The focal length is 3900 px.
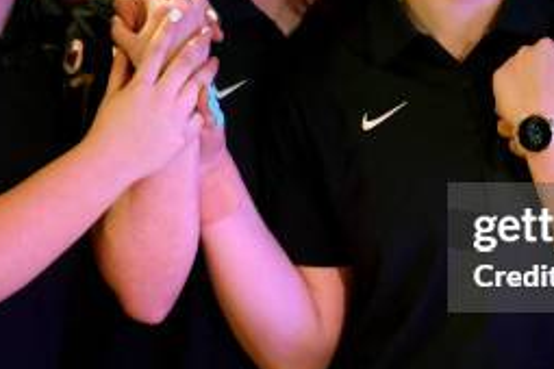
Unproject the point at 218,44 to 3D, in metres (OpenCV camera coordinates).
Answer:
(-0.08, -0.19, 5.26)

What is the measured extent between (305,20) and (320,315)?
48cm

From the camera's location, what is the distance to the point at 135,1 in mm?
4917

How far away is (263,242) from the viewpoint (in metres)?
4.97

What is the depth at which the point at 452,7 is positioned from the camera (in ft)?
16.6

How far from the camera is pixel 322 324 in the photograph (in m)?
5.06

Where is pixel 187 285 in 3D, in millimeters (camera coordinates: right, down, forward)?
(-118, 134, 5201)

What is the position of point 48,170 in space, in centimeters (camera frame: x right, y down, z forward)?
(-28, -2, 474)

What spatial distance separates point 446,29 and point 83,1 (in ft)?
1.88

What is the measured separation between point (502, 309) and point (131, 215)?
0.48m

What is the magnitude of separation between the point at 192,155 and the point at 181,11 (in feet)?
0.59

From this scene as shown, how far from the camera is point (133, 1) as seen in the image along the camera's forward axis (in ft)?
16.1

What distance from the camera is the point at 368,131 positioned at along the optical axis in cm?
498

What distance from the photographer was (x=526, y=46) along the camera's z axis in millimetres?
4962

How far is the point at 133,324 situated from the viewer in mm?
5211

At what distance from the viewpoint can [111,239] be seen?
500 cm
